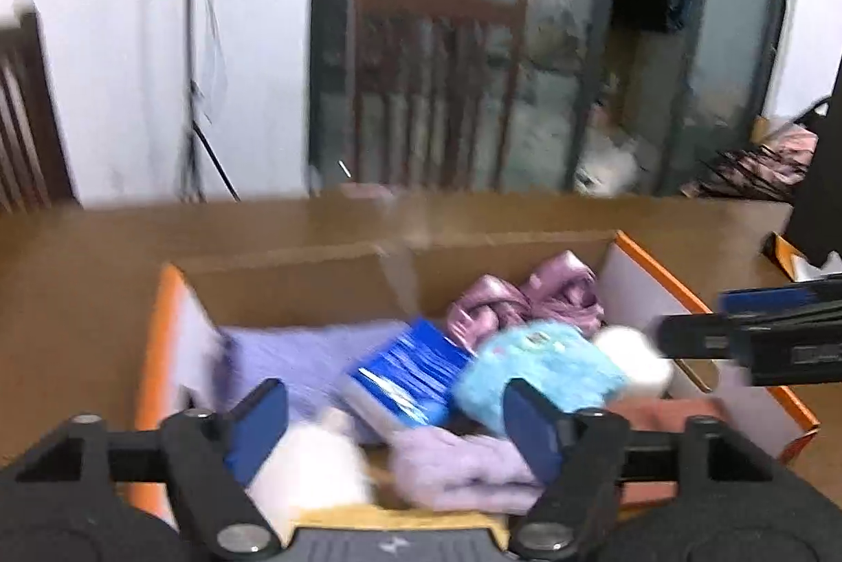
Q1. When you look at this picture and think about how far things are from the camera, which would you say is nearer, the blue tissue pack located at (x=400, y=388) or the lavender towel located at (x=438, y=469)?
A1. the lavender towel

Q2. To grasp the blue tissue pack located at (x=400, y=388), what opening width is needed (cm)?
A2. 5.4 cm

